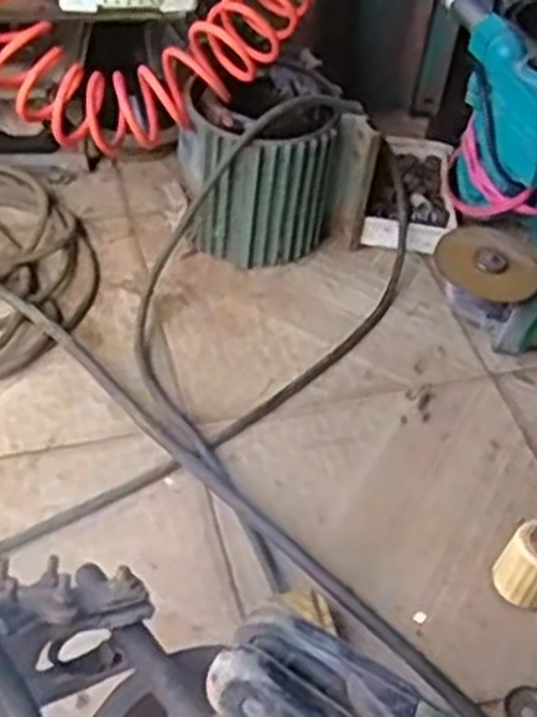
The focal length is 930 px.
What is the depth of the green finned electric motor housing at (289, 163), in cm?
95.0
